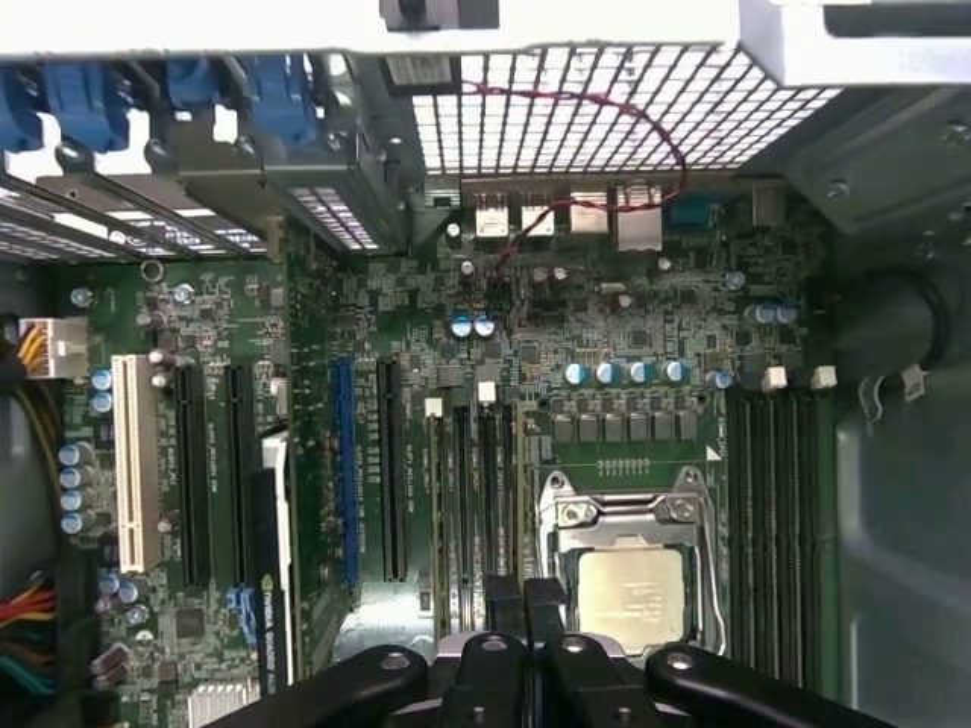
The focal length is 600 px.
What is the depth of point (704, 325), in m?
0.251
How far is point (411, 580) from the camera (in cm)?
24.8
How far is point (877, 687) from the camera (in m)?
0.235
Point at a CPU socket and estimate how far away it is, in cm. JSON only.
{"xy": [625, 586], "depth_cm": 24.4}
